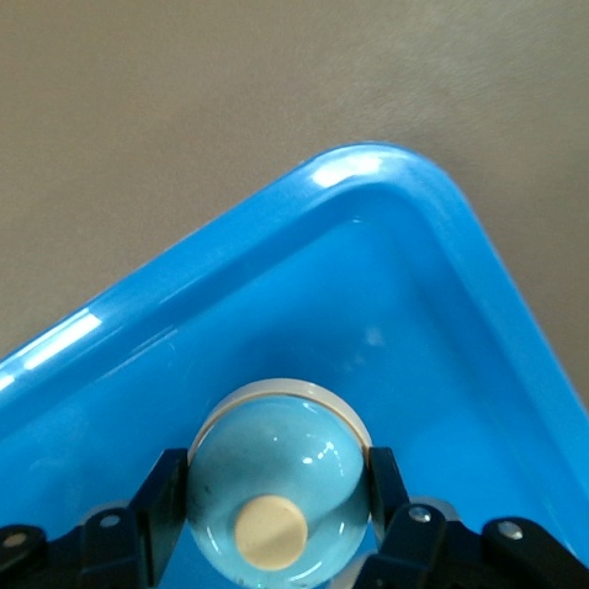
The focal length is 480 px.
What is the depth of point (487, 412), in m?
0.19
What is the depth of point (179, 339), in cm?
18.5
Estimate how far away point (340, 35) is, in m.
0.18
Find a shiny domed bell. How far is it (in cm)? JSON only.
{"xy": [275, 484], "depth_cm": 12.8}
